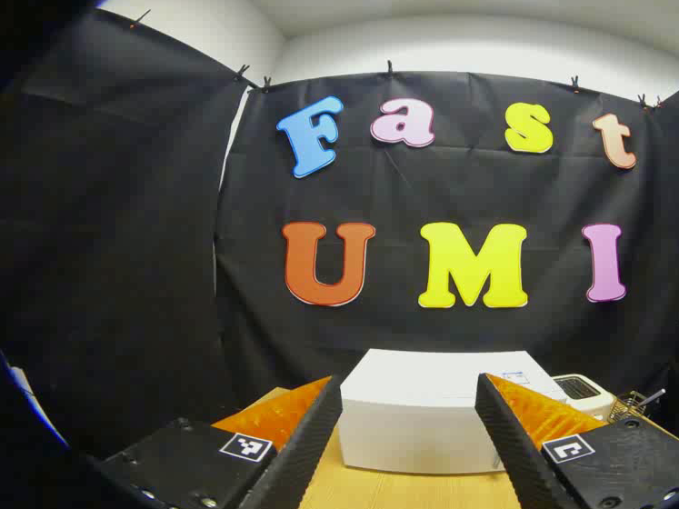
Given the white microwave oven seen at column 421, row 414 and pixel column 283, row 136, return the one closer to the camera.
white microwave oven seen at column 421, row 414
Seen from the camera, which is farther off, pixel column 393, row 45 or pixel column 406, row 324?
pixel column 393, row 45
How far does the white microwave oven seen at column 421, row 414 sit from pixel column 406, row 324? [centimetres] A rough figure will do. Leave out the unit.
47
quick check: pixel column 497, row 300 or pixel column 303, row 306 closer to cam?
pixel column 497, row 300
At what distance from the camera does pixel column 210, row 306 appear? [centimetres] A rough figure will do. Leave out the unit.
91
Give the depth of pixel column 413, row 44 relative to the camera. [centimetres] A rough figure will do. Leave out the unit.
97
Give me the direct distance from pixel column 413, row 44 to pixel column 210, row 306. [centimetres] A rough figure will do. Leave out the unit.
145
